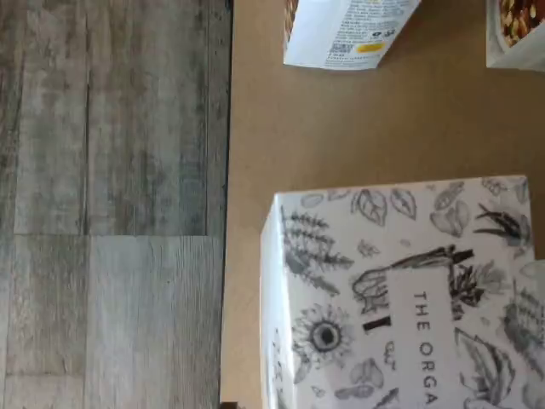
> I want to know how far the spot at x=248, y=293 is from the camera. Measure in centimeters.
About 30.3 cm from the camera.
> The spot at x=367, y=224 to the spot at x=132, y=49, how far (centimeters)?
Close to 32.1 cm.
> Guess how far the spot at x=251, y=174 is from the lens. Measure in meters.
About 0.311 m from the camera.
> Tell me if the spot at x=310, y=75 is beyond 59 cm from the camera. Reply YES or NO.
NO
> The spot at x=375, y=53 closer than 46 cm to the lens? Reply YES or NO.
YES
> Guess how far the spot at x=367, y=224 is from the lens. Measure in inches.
Estimated at 4.9 in.
